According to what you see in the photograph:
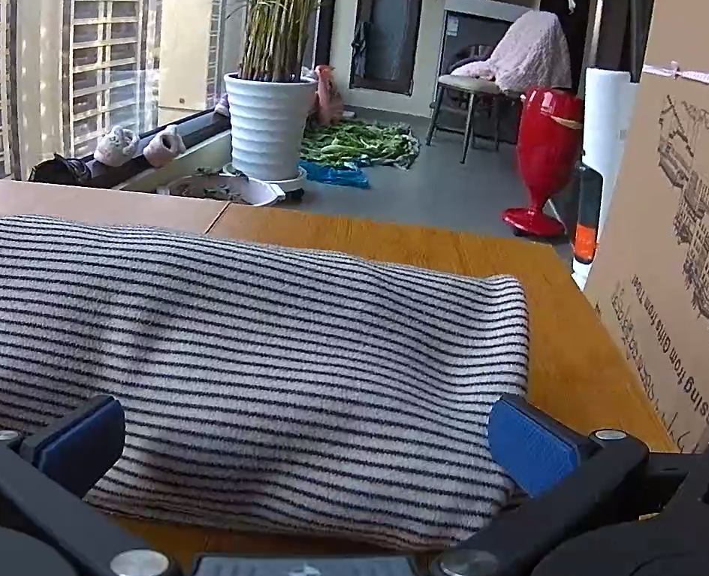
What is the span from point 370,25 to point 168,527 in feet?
12.625

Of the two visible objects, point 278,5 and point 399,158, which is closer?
point 278,5

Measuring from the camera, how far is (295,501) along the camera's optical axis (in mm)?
151

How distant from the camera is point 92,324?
0.164 metres

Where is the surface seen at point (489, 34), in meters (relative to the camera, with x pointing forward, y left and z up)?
(3.380, -0.924, 1.668)

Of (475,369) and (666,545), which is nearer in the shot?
(666,545)

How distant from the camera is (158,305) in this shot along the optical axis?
0.554ft

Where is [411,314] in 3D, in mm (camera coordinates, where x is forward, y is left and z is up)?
(183, -19, -9)

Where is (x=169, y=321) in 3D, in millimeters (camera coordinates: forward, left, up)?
(167, 57, -10)

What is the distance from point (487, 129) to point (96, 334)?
10.911ft

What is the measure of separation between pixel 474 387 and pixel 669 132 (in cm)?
57.5

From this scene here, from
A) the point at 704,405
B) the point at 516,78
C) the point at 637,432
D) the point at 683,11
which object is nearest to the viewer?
the point at 637,432

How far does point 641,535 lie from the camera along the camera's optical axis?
0.191 feet

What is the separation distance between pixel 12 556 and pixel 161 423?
105 millimetres

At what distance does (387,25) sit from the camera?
11.515ft

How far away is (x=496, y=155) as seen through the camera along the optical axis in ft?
10.121

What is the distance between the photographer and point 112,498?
157mm

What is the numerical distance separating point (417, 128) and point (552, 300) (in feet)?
10.572

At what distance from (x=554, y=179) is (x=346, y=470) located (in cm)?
190.8

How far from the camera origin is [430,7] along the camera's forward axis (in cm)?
341.5

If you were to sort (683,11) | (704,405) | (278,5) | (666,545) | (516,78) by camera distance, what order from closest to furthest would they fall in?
(666,545) < (704,405) < (683,11) < (278,5) < (516,78)

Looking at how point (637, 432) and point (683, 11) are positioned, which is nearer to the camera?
point (637, 432)

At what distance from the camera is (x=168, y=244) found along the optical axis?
0.182 meters
